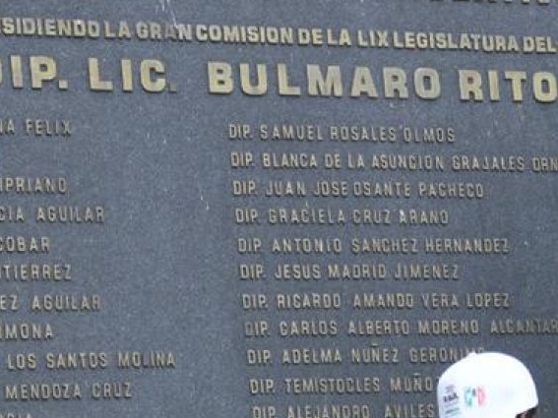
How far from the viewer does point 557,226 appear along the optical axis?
689 cm

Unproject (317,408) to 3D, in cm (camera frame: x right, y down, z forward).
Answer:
(10, 51, 656)

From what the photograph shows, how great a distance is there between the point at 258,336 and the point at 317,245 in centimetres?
30

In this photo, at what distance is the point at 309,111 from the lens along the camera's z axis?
6750 mm

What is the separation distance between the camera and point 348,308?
6654 mm

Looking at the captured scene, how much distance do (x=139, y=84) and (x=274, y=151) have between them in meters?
0.39

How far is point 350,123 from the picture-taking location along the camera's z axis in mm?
6783

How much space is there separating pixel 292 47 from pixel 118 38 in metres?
0.47

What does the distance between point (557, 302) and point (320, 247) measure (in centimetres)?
67

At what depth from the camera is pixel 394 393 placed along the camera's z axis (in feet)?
21.8

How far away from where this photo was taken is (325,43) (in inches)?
269

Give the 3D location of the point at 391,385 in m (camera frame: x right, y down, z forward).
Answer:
(0.29, 0.45, 6.64)

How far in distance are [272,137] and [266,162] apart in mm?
72

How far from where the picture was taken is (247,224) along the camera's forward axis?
21.7 feet

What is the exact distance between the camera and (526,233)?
6852 mm

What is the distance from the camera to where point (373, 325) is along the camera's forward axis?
262 inches

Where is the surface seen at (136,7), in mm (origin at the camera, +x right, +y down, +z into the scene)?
(-365, -518, 6683)

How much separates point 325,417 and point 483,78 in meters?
1.05
